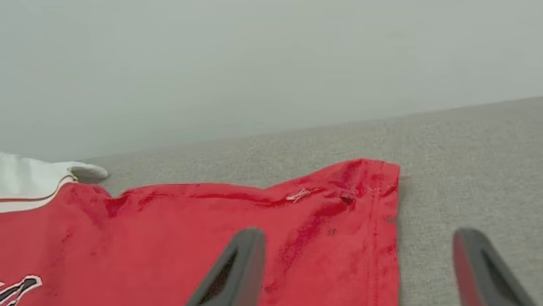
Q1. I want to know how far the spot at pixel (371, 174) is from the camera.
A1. 31.8 cm

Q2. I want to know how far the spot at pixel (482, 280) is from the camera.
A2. 7.9 cm

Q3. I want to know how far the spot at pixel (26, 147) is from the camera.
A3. 73.1 cm

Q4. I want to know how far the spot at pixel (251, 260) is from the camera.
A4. 9.6 cm

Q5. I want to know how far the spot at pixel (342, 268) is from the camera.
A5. 26.2 cm

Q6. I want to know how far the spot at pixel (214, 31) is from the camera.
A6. 61.7 cm

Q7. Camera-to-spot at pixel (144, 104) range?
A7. 67.5 cm

